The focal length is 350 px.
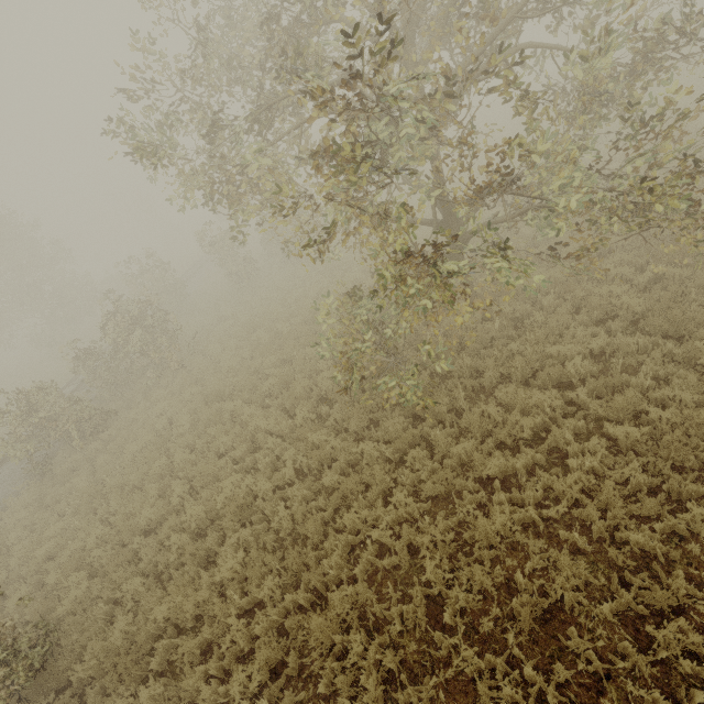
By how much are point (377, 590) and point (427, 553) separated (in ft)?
3.86

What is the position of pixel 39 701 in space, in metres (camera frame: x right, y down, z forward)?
(-5.79, 6.46, 6.51)

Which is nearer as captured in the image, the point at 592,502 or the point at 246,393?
the point at 592,502

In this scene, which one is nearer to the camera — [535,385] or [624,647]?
[624,647]

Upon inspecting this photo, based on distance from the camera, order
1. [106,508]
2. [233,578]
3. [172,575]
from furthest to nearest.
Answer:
[106,508] > [172,575] > [233,578]

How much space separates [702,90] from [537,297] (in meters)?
17.5

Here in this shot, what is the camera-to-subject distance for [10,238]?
23812mm

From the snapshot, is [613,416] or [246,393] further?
[246,393]

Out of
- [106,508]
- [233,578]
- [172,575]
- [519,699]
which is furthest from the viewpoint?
[106,508]

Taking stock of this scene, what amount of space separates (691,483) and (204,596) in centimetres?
820

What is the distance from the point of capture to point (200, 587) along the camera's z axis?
690 centimetres

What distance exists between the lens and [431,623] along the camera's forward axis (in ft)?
17.2

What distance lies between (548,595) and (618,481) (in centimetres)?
217

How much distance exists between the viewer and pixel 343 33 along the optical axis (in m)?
3.24

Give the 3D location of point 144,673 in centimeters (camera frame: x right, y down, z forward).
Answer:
(-364, 565, 618)

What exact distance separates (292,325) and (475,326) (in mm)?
7974

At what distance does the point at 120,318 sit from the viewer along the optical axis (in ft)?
49.1

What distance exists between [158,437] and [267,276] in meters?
11.4

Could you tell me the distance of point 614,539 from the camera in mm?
5172

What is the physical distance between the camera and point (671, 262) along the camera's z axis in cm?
878

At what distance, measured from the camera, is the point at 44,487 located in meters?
11.9

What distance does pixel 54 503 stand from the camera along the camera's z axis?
11555 mm

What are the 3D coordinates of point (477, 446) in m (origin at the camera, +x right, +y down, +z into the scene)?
(2.51, 1.88, 7.02)
